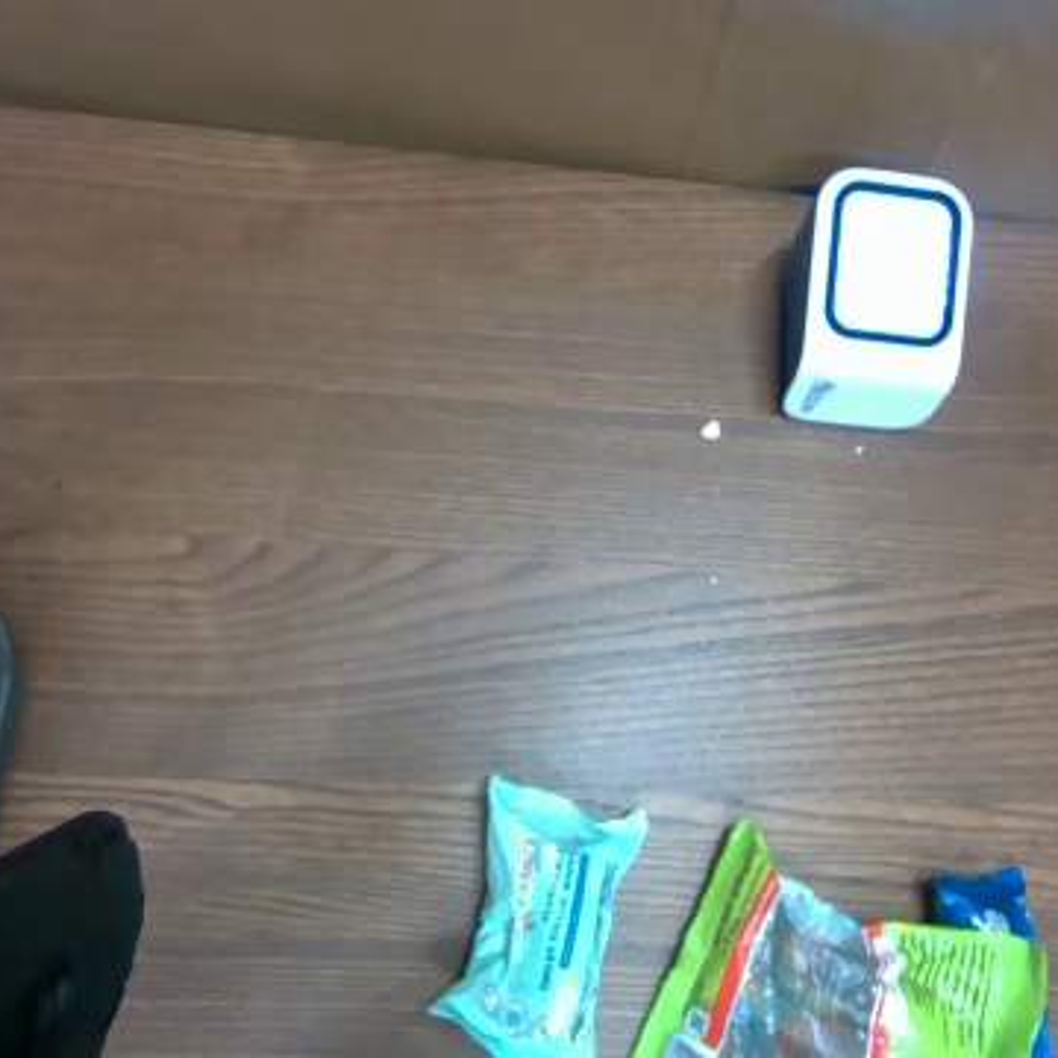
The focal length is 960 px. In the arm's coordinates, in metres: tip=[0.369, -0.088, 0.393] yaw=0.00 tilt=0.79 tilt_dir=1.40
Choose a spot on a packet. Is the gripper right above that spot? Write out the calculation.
Packet: pixel (524, 997)
Where the gripper would land: (490, 850)
Gap right in the picture: about 0.017 m
Gap up in the picture: about -0.062 m
Picture right, in the arm's axes = (cos(yaw), sin(yaw)) = (cos(0.00), sin(0.00)) = (1.000, 0.000)
Picture up, in the arm's axes = (-sin(yaw), cos(yaw)) = (0.000, 1.000)
Move = gap right * picture right + gap up * picture up = 0.017 * (1.000, 0.000) + (-0.062) * (0.000, 1.000) = (0.017, -0.062) m
Target = tip + move = (0.369, -0.088) + (0.017, -0.062) = (0.386, -0.150) m
Distance to move = sqrt(0.017^2 + (-0.062)^2) = 0.064 m
Lined up (within 0.02 m)? 0.064 >= 0.02, so no
